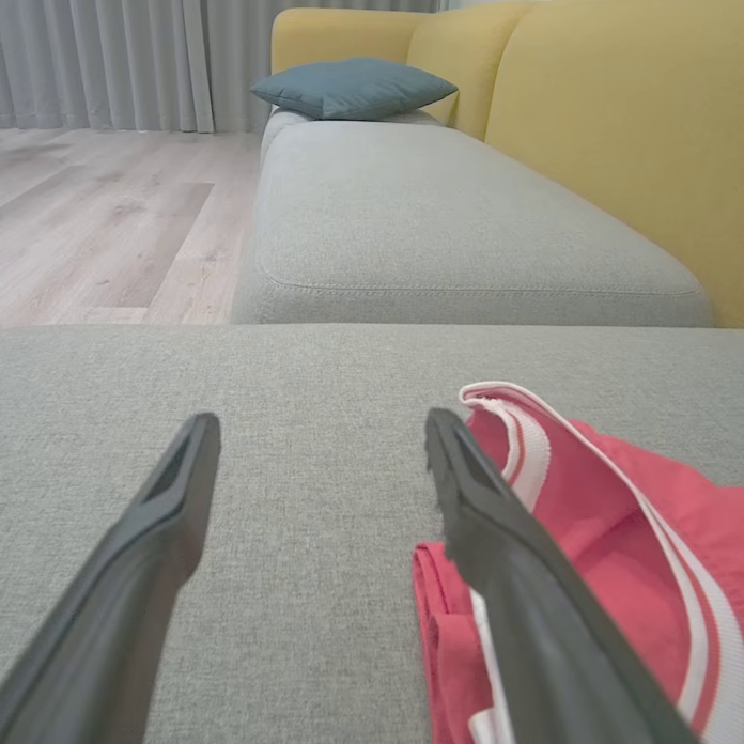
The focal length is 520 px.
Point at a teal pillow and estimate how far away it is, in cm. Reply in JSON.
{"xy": [365, 88], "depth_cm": 149.8}
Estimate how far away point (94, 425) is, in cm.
28.5
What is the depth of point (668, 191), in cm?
72.5
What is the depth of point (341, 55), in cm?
244.3
